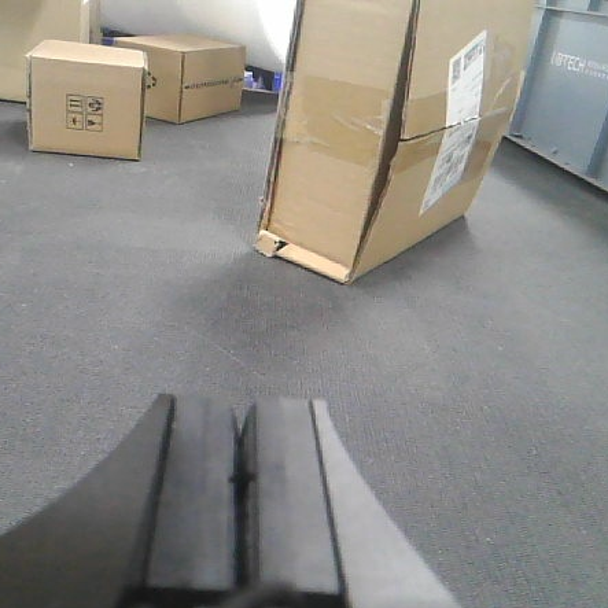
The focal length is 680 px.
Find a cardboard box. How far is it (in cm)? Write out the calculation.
Location: (84, 88)
Edges: (29, 94), (143, 104)
Size in pixels = √((143 − 29)² + (104 − 94)²) = 114 px
Actual size ≈ 12.0 cm
Distance from the camera = focal length × actual size / size in pixels = 680 × 12.0 / 114 = 71.6 cm
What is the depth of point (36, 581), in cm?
7.6
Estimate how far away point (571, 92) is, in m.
0.93
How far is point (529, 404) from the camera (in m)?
0.41
